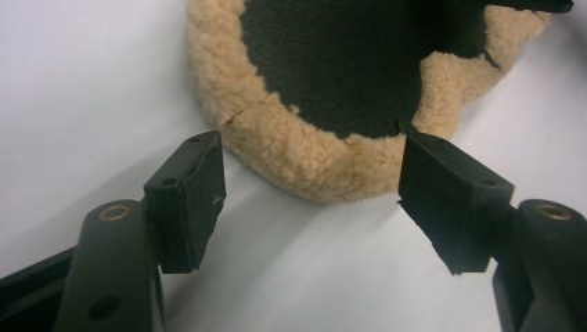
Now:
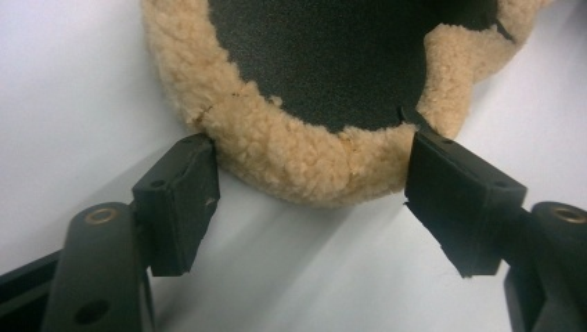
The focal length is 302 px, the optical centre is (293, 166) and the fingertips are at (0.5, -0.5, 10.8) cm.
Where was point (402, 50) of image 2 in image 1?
[400, 72]
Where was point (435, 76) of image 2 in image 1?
[428, 96]
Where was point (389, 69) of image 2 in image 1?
[389, 88]
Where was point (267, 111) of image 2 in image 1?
[287, 117]
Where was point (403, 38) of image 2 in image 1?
[402, 62]
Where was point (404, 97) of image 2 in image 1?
[402, 112]
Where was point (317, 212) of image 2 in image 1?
[322, 208]
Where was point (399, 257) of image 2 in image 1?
[392, 254]
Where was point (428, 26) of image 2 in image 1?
[424, 53]
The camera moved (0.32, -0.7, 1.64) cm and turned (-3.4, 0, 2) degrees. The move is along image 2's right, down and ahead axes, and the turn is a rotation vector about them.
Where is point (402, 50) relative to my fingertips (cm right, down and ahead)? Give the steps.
Match in image 1: (400, 72)
Lens distortion: small
Corrected for the turn = (400, 72) rotated by (3.4, 0, -2) degrees = (399, 48)
Shift in x = 399 - 402 = -3 px, too small to triangulate
Estimated depth ≈ 11.6 cm
Right of the camera = (x - centre x) * depth / focal length = (402 - 293) * 11.6 / 302 = 4.2 cm
Down from the camera = (y - centre y) * depth / focal length = (50 - 166) * 11.6 / 302 = -4.5 cm
Offset = (right, down, depth) - fingertips = (4.2, -4.5, 11.6) - (0.5, -0.5, 10.8) = (3.7, -4.0, 0.8) cm
Between the fingers? no
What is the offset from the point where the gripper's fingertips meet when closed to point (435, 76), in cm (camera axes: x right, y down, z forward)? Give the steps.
Match in image 1: (428, 96)
Lens distortion: small
Corrected for the turn = (428, 96) rotated by (3.4, 0, -2) degrees = (427, 72)
Shift in x = 427 - 435 = -8 px, too small to triangulate
Estimated depth ≈ 11.9 cm
Right of the camera = (x - centre x) * depth / focal length = (435 - 293) * 11.9 / 302 = 5.6 cm
Down from the camera = (y - centre y) * depth / focal length = (76 - 166) * 11.9 / 302 = -3.5 cm
Offset = (right, down, depth) - fingertips = (5.6, -3.5, 11.9) - (0.5, -0.5, 10.8) = (5.1, -3.0, 1.1) cm
Between the fingers? no
